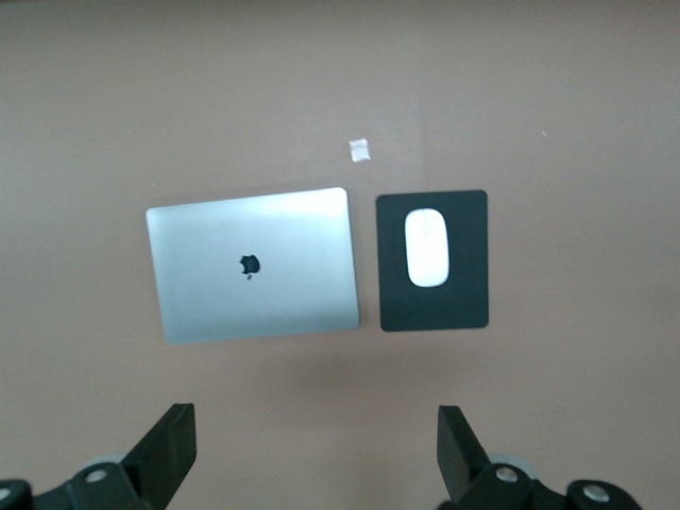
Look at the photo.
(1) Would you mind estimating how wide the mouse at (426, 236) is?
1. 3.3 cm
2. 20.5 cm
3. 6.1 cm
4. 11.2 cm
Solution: 3. 6.1 cm
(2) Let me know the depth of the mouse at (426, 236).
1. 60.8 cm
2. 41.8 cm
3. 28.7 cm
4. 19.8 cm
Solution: 1. 60.8 cm
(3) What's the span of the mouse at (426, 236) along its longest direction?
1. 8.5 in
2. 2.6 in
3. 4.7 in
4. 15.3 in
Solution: 3. 4.7 in
